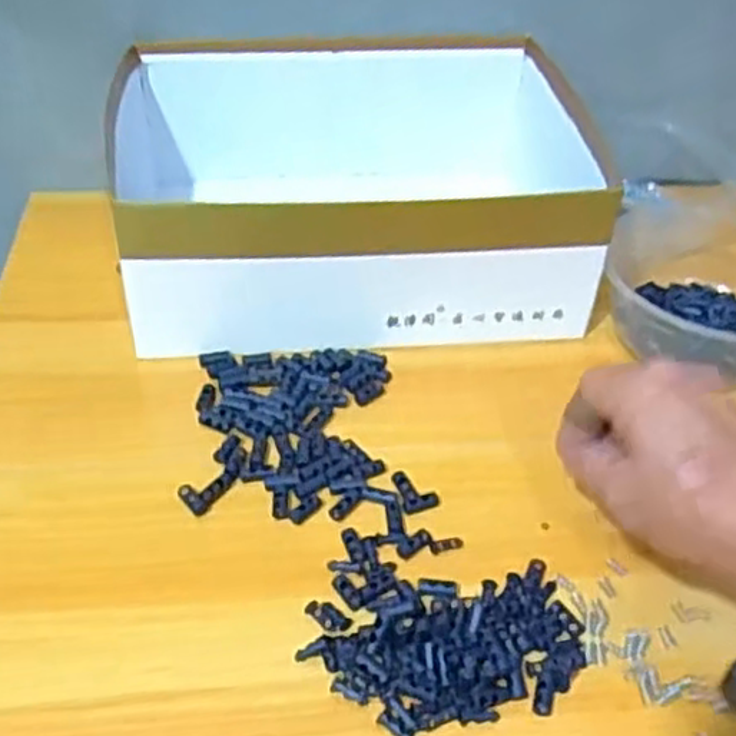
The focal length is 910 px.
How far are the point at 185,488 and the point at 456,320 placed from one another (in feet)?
0.653

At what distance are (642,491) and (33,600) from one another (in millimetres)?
279

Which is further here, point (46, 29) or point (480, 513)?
point (46, 29)

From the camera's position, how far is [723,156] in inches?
29.44

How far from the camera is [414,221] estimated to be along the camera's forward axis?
535mm

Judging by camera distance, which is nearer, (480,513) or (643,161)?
(480,513)

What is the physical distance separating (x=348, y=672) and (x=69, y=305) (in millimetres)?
312

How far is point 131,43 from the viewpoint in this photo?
64.1 cm

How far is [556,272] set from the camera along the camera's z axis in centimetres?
55.7

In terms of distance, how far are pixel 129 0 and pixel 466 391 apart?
35.7cm

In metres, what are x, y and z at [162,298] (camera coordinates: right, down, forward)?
(-0.119, -0.040, 0.530)

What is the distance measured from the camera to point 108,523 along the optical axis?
0.460 metres

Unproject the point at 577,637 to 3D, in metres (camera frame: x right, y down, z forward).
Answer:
(0.096, 0.124, 0.415)

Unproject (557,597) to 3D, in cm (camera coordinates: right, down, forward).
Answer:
(9.0, 10.9, 43.0)

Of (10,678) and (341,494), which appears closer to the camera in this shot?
(10,678)

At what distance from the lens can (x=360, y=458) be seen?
49.4 centimetres

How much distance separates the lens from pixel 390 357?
0.569m

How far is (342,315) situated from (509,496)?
156 millimetres

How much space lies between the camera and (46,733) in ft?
1.228

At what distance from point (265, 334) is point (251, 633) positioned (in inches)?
8.01

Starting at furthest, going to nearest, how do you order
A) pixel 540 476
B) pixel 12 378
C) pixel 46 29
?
pixel 46 29 > pixel 12 378 > pixel 540 476

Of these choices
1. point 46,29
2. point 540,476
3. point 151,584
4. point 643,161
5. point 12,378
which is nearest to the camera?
point 151,584

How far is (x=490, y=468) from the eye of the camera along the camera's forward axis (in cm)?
49.2
